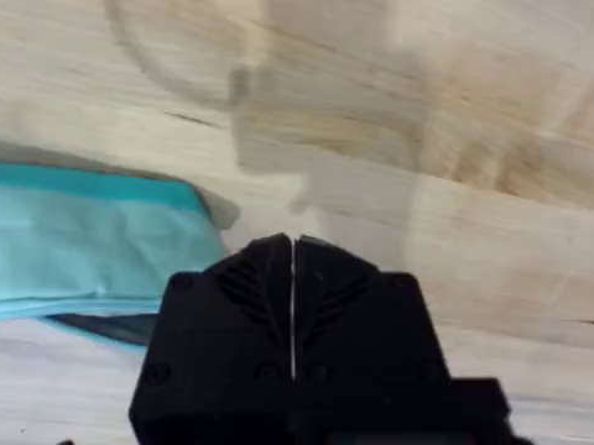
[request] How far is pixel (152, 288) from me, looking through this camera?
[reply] about 23.8cm
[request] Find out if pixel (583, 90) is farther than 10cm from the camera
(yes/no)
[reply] yes
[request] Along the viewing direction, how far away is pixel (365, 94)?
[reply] about 27.6cm
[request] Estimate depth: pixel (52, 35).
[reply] about 24.2cm
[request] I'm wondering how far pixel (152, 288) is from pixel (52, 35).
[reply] about 14.8cm
